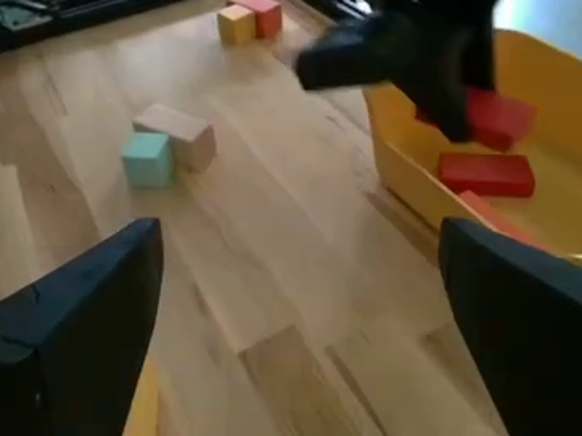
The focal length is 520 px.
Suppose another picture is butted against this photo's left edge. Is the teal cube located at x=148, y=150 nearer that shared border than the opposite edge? yes
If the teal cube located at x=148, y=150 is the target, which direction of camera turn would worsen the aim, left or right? right
